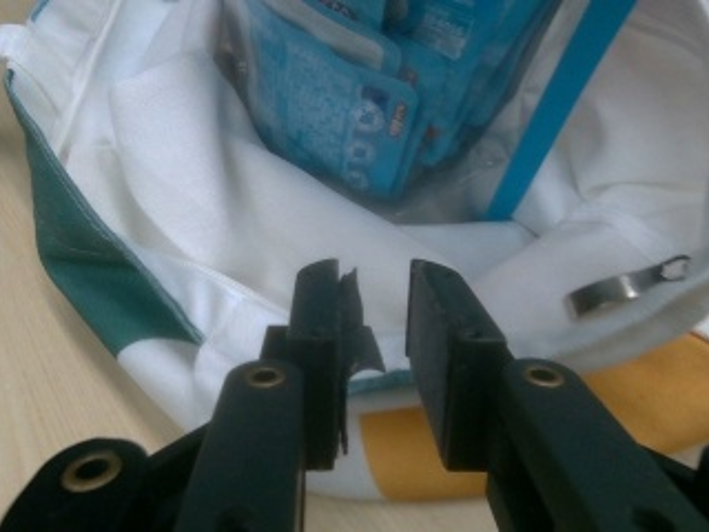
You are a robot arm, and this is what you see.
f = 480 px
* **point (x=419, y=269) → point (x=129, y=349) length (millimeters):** 105
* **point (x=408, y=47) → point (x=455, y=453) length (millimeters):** 123
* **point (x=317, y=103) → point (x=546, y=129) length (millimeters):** 81
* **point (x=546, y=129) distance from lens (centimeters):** 17.1
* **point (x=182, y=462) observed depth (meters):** 0.062
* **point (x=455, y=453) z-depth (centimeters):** 7.8
